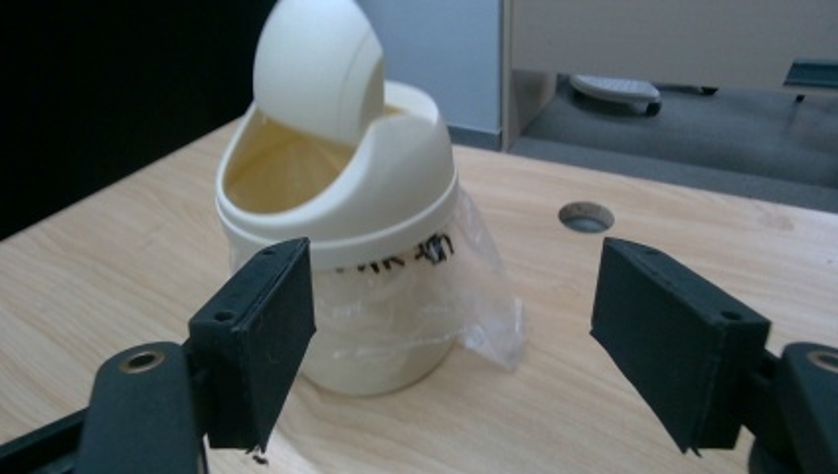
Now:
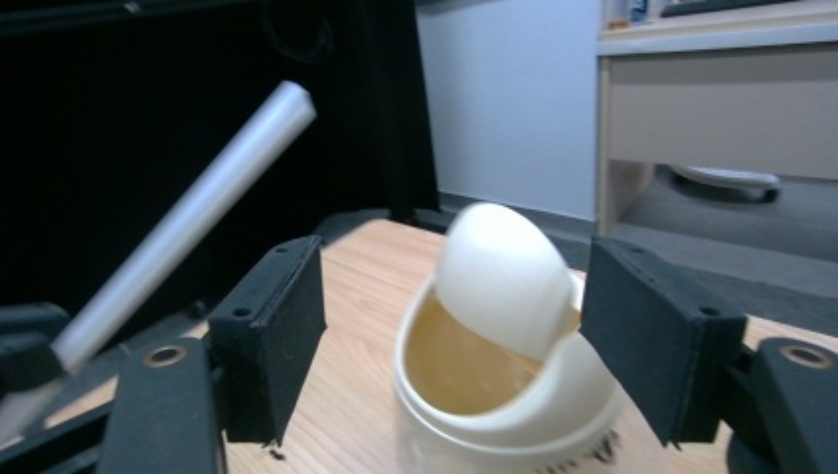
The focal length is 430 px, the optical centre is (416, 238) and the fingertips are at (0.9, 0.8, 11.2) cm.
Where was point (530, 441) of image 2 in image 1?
[346, 233]
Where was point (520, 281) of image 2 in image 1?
[323, 49]
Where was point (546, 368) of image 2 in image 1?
[358, 151]
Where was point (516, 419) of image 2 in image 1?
[327, 207]
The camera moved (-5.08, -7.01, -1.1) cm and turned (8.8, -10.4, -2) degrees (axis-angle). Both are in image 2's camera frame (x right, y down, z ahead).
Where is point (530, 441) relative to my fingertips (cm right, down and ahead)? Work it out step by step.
Same point in image 1: (346, 233)
Lens distortion: small
Without the rotation = (346, 233) rotated by (-8.8, 10.4, 2) degrees = (424, 298)
Shift in y = 298 - 441 = -143 px
Pixels from centre = 298 - 238 = 60 px
Depth = (focal length * move down - pixels from centre * move ahead) / shift = (430 * (-7.01) - 60 * (-1.1)) / (-143) = (-3014.3 - (-66)) / (-143) = -2948.3 / (-143) = 20.6 cm
Right of the camera = (x - centre x) * depth / focal length = (530 - 416) * 20.6 / 430 = 5.5 cm
Down from the camera = (y - centre y) * depth / focal length = (441 - 238) * 20.6 / 430 = 9.7 cm
From the fingertips = (right, down, depth) - fingertips = (5.5, 9.7, 20.6) - (0.9, 0.8, 11.2) = (4.6, 8.9, 9.4) cm
Is that point where the fingertips would close? no
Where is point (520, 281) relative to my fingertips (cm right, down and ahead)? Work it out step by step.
Same point in image 1: (323, 49)
Lens distortion: small
Without the rotation = (323, 49) rotated by (-8.8, 10.4, 2) degrees = (410, 125)
Shift in y = 125 - 281 = -156 px
Pixels from centre = 125 - 238 = -113 px
Depth = (focal length * move down - pixels from centre * move ahead) / shift = (430 * (-7.01) - (-113) * (-1.1)) / (-156) = (-3014.3 - 124.3) / (-156) = -3138.6 / (-156) = 20.1 cm
Right of the camera = (x - centre x) * depth / focal length = (520 - 416) * 20.1 / 430 = 4.9 cm
Down from the camera = (y - centre y) * depth / focal length = (281 - 238) * 20.1 / 430 = 2.0 cm
From the fingertips = (right, down, depth) - fingertips = (4.9, 2.0, 20.1) - (0.9, 0.8, 11.2) = (4.0, 1.2, 8.9) cm
Is that point where the fingertips would close? no
